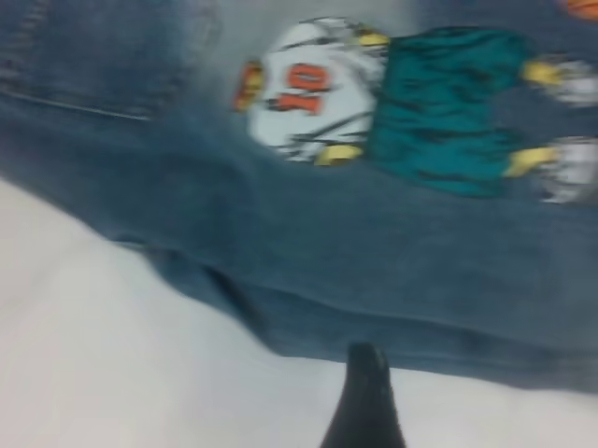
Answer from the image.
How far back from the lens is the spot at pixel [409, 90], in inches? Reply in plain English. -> The spot at pixel [409, 90] lies at roughly 8.6 inches from the camera.
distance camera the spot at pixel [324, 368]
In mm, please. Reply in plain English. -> From the viewpoint of this photo, the spot at pixel [324, 368] is 274 millimeters away.
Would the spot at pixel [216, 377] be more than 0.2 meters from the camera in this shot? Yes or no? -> yes
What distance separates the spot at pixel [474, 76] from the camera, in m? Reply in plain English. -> Looking through the camera, the spot at pixel [474, 76] is about 0.211 meters away.
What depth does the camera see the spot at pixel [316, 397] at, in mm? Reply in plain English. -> The spot at pixel [316, 397] appears at a camera distance of 275 millimeters.
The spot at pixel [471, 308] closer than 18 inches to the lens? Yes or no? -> yes
